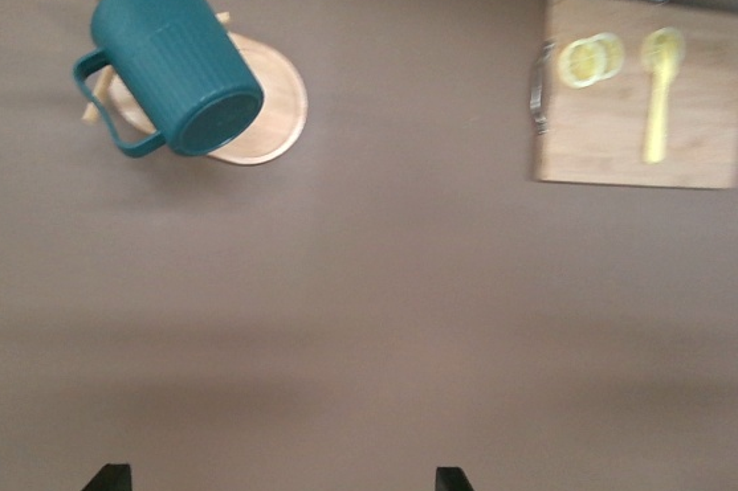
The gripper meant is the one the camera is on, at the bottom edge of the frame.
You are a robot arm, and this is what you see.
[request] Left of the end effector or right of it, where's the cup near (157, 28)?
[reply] left
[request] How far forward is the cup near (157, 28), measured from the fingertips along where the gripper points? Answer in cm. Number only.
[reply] 17.3
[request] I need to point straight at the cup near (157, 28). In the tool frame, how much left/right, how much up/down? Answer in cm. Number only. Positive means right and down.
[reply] -9.1, -20.7
